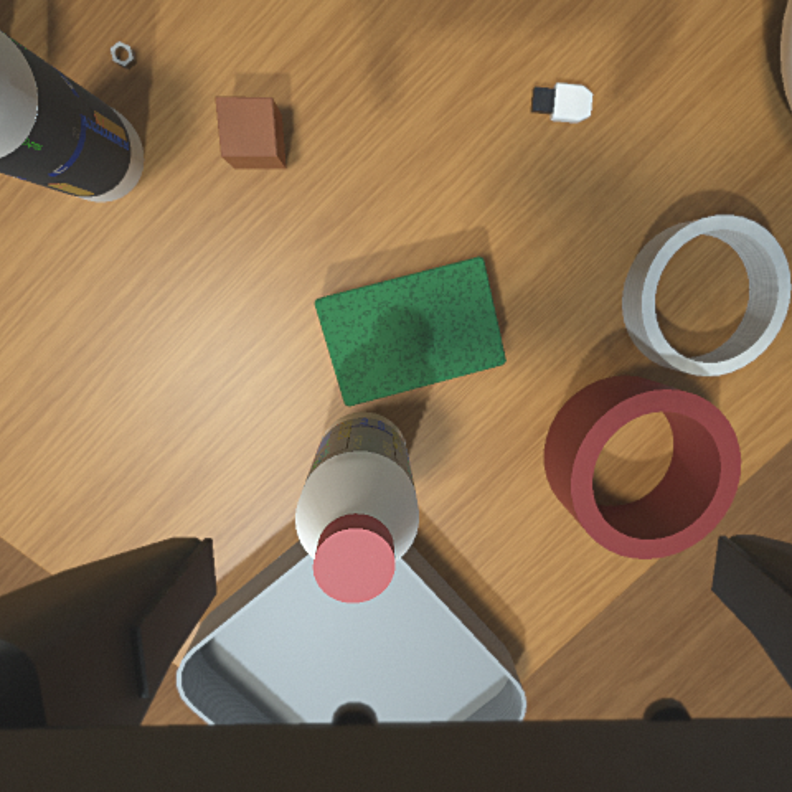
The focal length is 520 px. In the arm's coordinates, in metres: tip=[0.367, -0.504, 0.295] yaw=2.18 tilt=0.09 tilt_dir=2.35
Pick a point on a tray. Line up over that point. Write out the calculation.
Tray: pixel (347, 652)
Where the gripper would land: (407, 385)
Gap right in the picture ≈ -0.041 m
Gap up in the picture ≈ -0.179 m
Picture right, in the arm's axes = (cos(yaw), sin(yaw)) = (cos(2.18), sin(2.18)) = (-0.572, 0.820)
Picture up, in the arm's axes = (-sin(yaw), cos(yaw)) = (-0.820, -0.572)
Move = gap right × picture right + gap up × picture up = -0.041 × (-0.572, 0.820) + (-0.179) × (-0.820, -0.572) = (0.170, 0.069) m
New position = tip + move = (0.367, -0.504) + (0.170, 0.069) = (0.537, -0.435) m
Distance to move = √(0.170² + 0.069²) = 0.183 m
Lined up before the move (within 0.02 m)? 0.183 ≥ 0.02, so no
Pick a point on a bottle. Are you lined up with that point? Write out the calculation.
Bottle: pixel (358, 507)
Where the gripper would land: (407, 385)
Gap right in the picture ≈ -0.026 m
Gap up in the picture ≈ -0.028 m
Picture right, in the arm's axes = (cos(yaw), sin(yaw)) = (cos(2.18), sin(2.18)) = (-0.572, 0.820)
Picture up, in the arm's axes = (-sin(yaw), cos(yaw)) = (-0.820, -0.572)
Move = gap right × picture right + gap up × picture up = -0.026 × (-0.572, 0.820) + (-0.028) × (-0.820, -0.572) = (0.038, -0.005) m
New position = tip + move = (0.367, -0.504) + (0.038, -0.005) = (0.405, -0.509) m
Distance to move = √(0.038² + (-0.005)²) = 0.038 m
Lined up (within 0.02 m)? 0.038 ≥ 0.02, so no
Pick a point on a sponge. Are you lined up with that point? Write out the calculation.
Sponge: pixel (411, 330)
Where the gripper would land: (407, 385)
Gap right in the picture ≈ 0.001 m
Gap up in the picture ≈ 0.035 m
Picture right, in the arm's axes = (cos(yaw), sin(yaw)) = (cos(2.18), sin(2.18)) = (-0.572, 0.820)
Picture up, in the arm's axes = (-sin(yaw), cos(yaw)) = (-0.820, -0.572)
Move = gap right × picture right + gap up × picture up = 0.001 × (-0.572, 0.820) + 0.035 × (-0.820, -0.572) = (-0.029, -0.019) m
New position = tip + move = (0.367, -0.504) + (-0.029, -0.019) = (0.338, -0.523) m
Distance to move = √((-0.029)² + (-0.019)²) = 0.035 m
Lined up (within 0.02 m)? 0.035 ≥ 0.02, so no
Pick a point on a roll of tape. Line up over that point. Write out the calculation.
Roll of tape: pixel (680, 489)
Where the gripper would land: (407, 385)
Gap right in the picture ≈ 0.171 m
Gap up in the picture ≈ -0.067 m
Picture right, in the arm's axes = (cos(yaw), sin(yaw)) = (cos(2.18), sin(2.18)) = (-0.572, 0.820)
Picture up, in the arm's axes = (-sin(yaw), cos(yaw)) = (-0.820, -0.572)
Move = gap right × picture right + gap up × picture up = 0.171 × (-0.572, 0.820) + (-0.067) × (-0.820, -0.572) = (-0.043, 0.179) m
New position = tip + move = (0.367, -0.504) + (-0.043, 0.179) = (0.324, -0.325) m
Distance to move = √((-0.043)² + 0.179²) = 0.184 m
Lined up before the move (within 0.02 m)? 0.184 ≥ 0.02, so no
